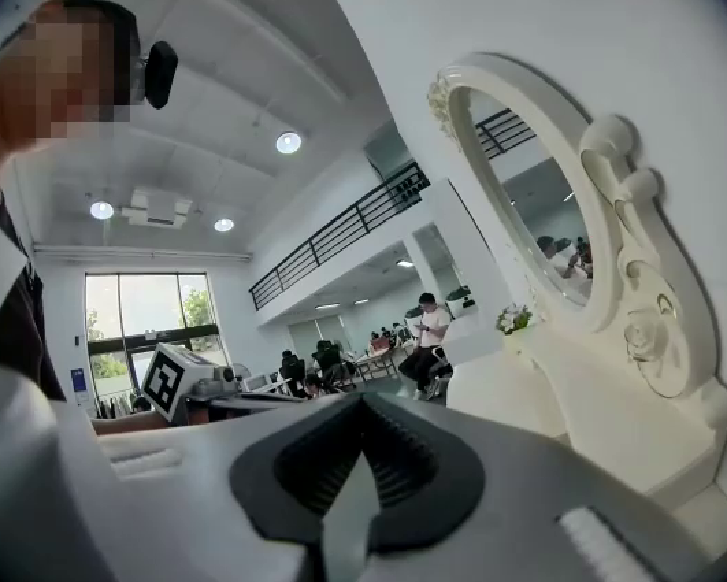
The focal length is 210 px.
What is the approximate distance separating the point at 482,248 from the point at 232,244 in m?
7.28

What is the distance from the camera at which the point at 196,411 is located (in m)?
0.16

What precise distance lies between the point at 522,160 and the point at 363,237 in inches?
135.49

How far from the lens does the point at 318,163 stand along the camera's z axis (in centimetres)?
477.8

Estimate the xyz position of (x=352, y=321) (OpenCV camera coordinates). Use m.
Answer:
(-0.333, 0.918, 6.215)

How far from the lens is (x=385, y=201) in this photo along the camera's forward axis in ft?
13.37

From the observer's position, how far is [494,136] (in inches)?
116.68

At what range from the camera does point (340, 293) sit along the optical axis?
233.21 inches

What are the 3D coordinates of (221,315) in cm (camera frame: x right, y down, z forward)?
(-413.6, 71.8, 528.5)

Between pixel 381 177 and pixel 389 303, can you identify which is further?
pixel 389 303

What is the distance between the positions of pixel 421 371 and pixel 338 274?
113.86 inches

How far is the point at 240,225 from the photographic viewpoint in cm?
582.2

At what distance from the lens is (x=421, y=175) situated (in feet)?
12.40

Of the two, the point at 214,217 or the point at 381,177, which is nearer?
the point at 381,177

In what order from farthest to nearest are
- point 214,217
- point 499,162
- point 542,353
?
1. point 214,217
2. point 499,162
3. point 542,353

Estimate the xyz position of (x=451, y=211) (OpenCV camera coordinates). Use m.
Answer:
(0.677, -0.614, 1.469)

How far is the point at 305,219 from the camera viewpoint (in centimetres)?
511.2

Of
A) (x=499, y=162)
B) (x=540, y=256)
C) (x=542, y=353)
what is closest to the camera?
(x=542, y=353)

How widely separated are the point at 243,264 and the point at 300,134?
4523mm

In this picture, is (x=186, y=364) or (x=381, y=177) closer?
(x=186, y=364)

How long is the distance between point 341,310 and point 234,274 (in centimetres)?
371.1

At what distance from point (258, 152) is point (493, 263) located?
17.397 ft

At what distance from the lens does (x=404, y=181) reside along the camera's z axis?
3915 millimetres
